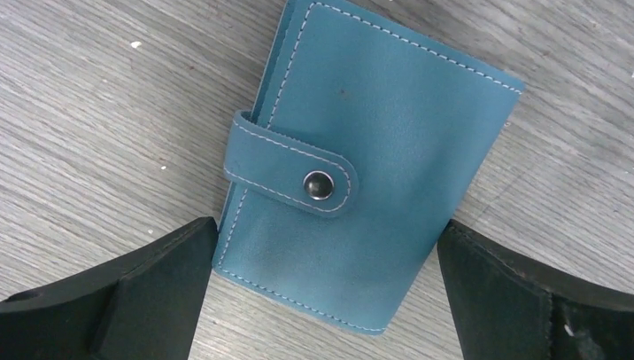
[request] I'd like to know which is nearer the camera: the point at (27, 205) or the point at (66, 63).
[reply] point at (66, 63)
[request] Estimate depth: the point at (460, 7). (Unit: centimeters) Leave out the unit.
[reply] 12.0
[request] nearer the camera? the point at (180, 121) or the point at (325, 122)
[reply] point at (325, 122)
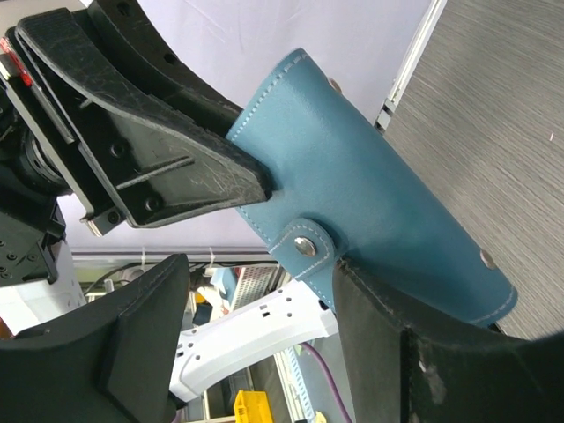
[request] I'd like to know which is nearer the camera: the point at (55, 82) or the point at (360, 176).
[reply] point at (360, 176)
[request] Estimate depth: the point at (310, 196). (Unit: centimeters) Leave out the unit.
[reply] 13.3
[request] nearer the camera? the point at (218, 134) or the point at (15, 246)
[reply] point at (218, 134)
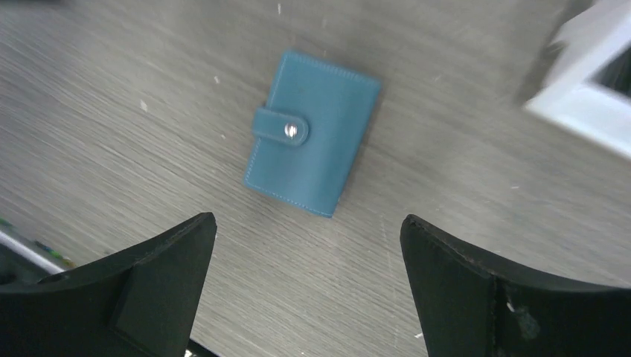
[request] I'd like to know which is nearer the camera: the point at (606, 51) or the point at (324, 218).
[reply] point at (606, 51)
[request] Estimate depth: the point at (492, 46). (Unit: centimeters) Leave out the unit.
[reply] 22.3
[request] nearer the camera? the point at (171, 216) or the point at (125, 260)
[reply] point at (125, 260)
